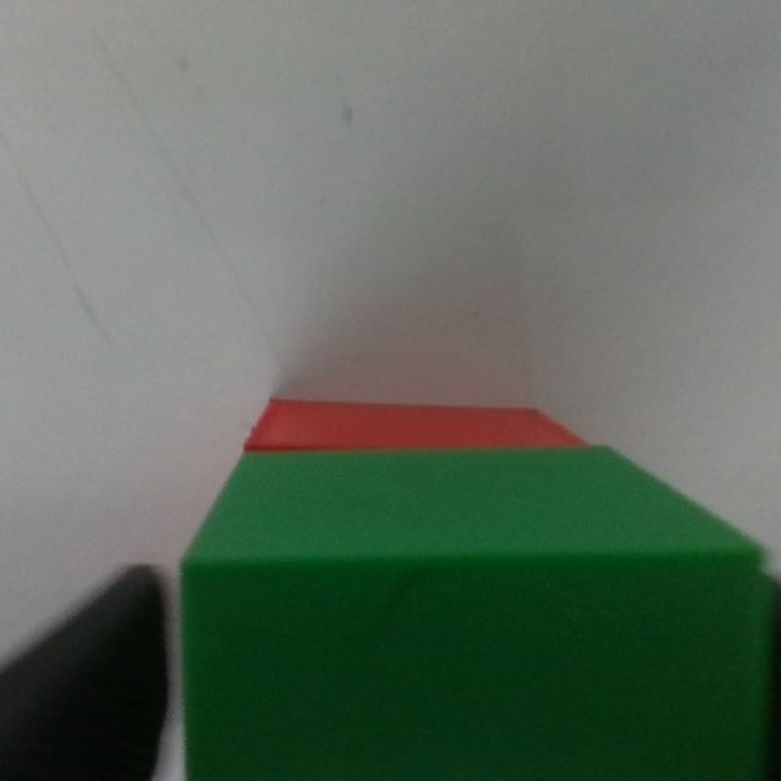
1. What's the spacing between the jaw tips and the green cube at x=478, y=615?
My estimate: 3.4cm.
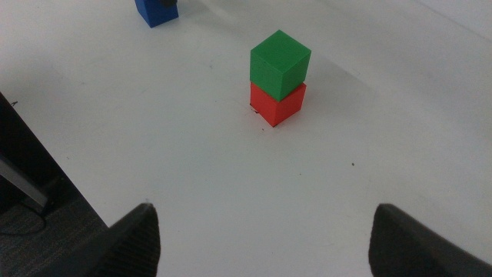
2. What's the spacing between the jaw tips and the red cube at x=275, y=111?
My estimate: 32.3cm.
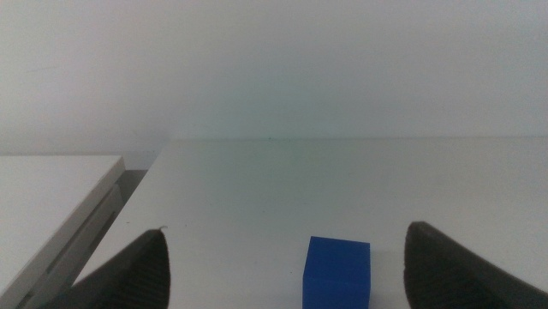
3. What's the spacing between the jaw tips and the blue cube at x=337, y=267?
My estimate: 19.2cm.
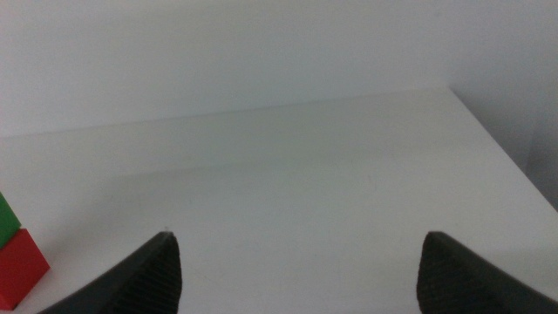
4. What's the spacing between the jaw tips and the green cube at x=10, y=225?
My estimate: 32.7cm.
